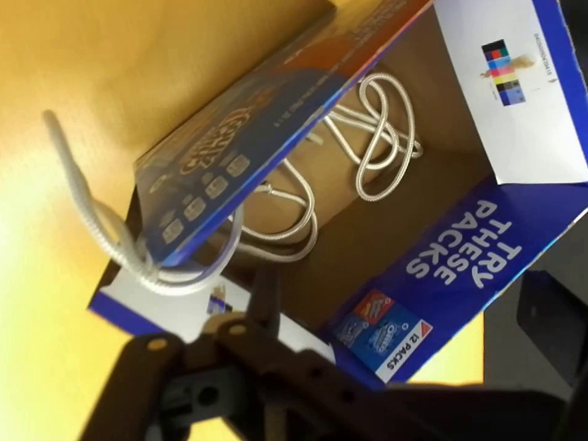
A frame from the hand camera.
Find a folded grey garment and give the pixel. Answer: This photo doesn't show any folded grey garment.
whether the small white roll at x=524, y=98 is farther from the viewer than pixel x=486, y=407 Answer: This image doesn't seem to have a small white roll in it.
Does the blue box at x=474, y=233 sit beyond the 20cm mark from the camera? Answer: yep
